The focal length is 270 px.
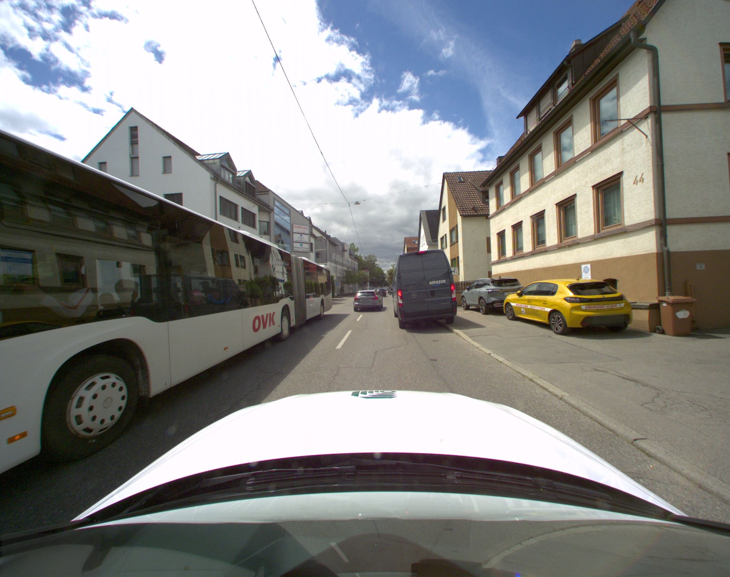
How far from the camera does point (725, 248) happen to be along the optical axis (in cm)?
689

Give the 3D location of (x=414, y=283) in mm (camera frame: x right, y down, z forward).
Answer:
(1557, -127, 9518)

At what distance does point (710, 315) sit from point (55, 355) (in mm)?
12218

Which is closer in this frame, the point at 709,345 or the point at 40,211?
the point at 40,211

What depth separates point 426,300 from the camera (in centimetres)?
948

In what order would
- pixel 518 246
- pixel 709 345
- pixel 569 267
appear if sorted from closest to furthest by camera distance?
1. pixel 709 345
2. pixel 569 267
3. pixel 518 246

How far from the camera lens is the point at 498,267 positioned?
16363 millimetres

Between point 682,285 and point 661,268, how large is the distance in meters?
0.68

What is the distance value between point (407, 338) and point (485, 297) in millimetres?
5528

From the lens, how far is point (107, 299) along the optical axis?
9.52 ft

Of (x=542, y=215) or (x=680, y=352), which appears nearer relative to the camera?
(x=680, y=352)

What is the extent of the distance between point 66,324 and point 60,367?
381mm

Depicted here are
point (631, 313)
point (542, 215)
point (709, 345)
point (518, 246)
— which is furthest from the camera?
point (518, 246)

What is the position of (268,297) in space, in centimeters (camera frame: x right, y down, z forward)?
(-325, 33, 875)

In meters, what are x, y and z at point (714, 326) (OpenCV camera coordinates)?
(8.72, 0.98, 6.91)

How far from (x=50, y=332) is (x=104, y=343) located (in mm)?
499

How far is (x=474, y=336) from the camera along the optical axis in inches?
307

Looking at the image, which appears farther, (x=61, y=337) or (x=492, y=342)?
(x=492, y=342)

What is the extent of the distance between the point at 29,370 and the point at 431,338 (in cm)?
743

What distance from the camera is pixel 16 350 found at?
2063mm

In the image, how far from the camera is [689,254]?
6963 millimetres

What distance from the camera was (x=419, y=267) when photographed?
31.4 feet

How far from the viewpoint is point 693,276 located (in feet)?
22.8
